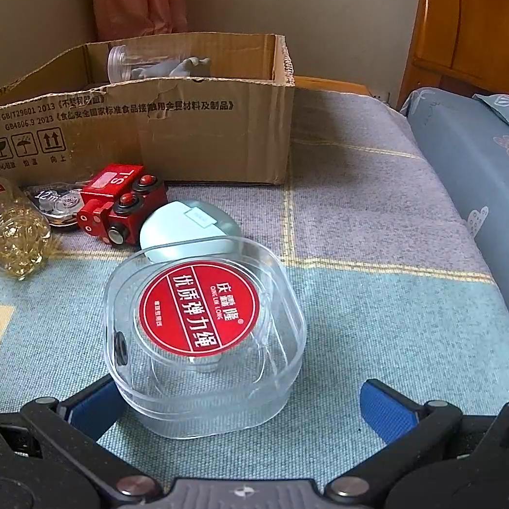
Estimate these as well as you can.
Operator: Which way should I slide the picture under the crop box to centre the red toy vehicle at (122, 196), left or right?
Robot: right
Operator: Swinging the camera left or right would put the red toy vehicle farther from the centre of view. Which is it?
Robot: right
